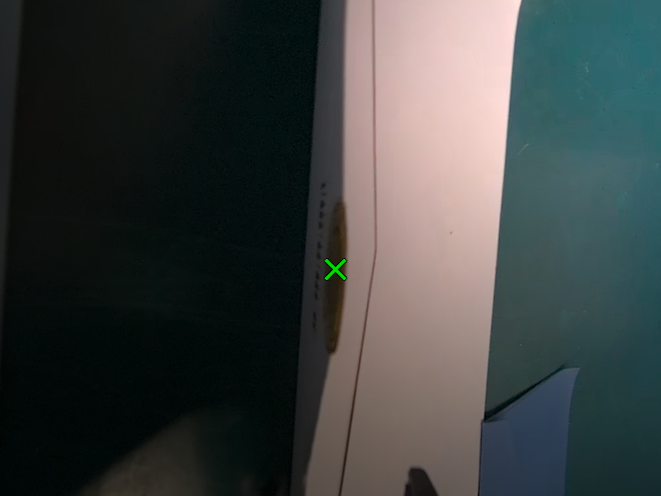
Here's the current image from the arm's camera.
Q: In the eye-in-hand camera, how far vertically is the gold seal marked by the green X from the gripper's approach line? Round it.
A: Up 0.02 m
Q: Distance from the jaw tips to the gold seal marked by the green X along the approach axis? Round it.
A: 0.05 m
